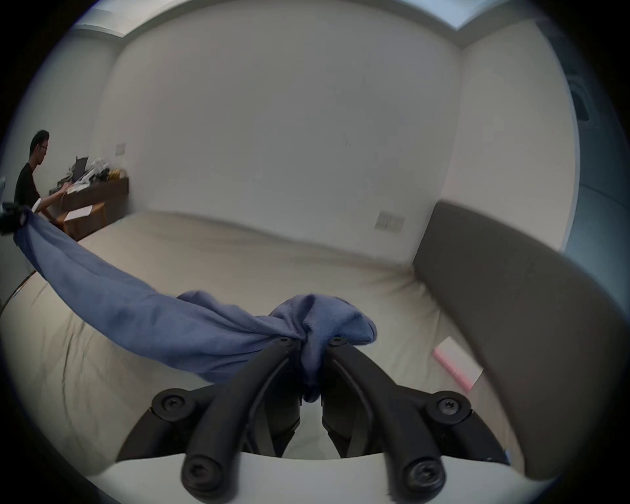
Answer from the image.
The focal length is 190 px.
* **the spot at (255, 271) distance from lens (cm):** 68.1
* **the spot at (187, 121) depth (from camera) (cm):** 80.4
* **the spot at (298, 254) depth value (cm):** 87.1
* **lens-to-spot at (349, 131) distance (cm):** 86.5
